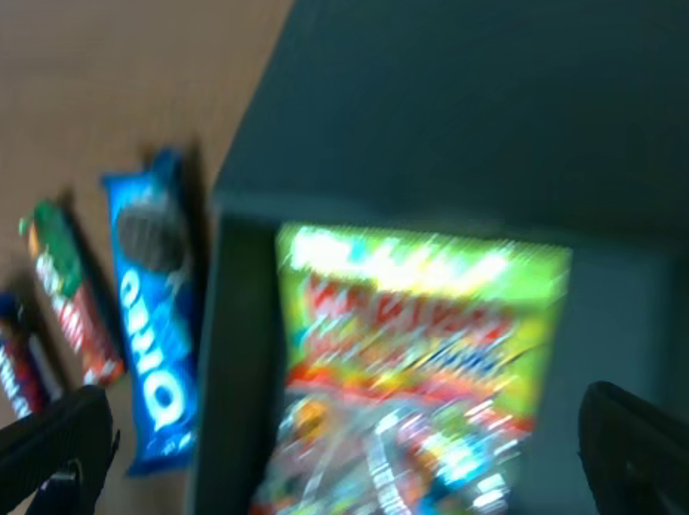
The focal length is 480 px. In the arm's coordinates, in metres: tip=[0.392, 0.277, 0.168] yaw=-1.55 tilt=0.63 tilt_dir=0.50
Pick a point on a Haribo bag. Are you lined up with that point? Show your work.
Haribo bag: pixel (409, 369)
Where the gripper would land, going straight down: (437, 352)
Error right in the picture ≈ -0.014 m
Error up in the picture ≈ -0.009 m
Picture right, in the arm's axes = (cos(yaw), sin(yaw)) = (cos(-1.55), sin(-1.55)) = (0.021, -1.000)
Picture up, in the arm's axes = (-sin(yaw), cos(yaw)) = (1.000, 0.021)
Move = error right · picture right + error up · picture up = -0.014 · (0.021, -1.000) + (-0.009) · (1.000, 0.021) = (-0.009, 0.014) m
Target = tip + move = (0.392, 0.277) + (-0.009, 0.014) = (0.383, 0.291) m
Distance to move = √((-0.009)² + 0.014²) = 0.017 m
Lined up (within 0.02 m)? 0.017 < 0.02, so yes
